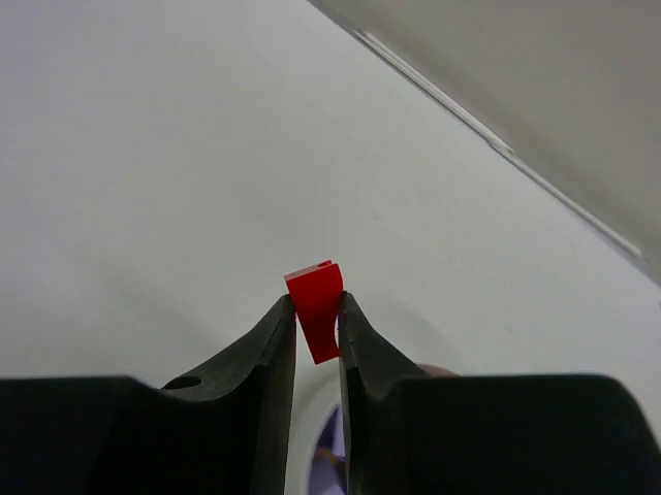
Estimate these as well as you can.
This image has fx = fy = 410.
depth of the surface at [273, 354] The camera is 9.0 cm from the surface at [273, 354].
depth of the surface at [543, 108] The camera is 43.3 cm from the surface at [543, 108].
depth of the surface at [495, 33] The camera is 40.0 cm from the surface at [495, 33].
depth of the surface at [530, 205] The camera is 45.6 cm from the surface at [530, 205].
